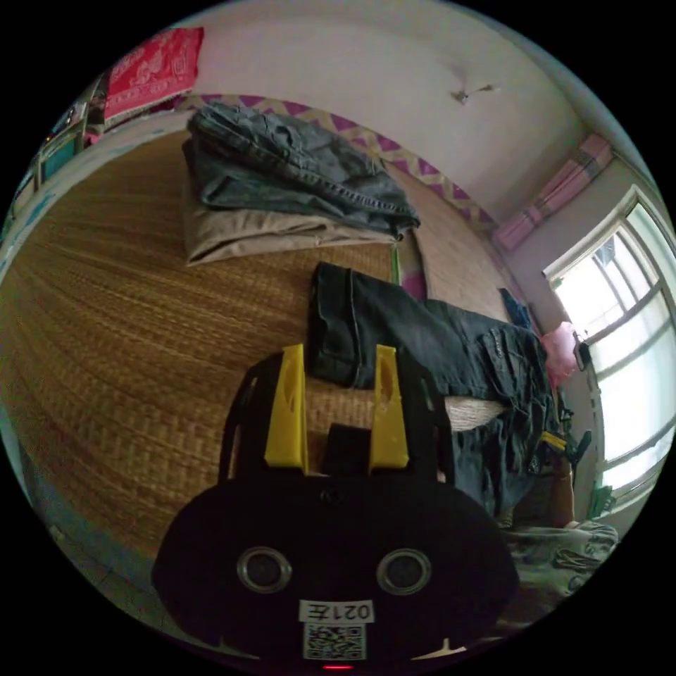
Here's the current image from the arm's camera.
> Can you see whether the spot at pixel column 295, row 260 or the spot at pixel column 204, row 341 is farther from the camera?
the spot at pixel column 295, row 260
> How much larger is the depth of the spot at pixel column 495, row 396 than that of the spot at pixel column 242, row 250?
18.3 centimeters
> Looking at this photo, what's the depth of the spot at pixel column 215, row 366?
20.2 centimeters
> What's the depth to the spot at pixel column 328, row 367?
25.1 centimeters
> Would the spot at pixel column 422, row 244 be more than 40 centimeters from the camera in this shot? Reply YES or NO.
YES
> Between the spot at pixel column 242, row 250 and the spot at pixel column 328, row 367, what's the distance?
21.7 centimeters
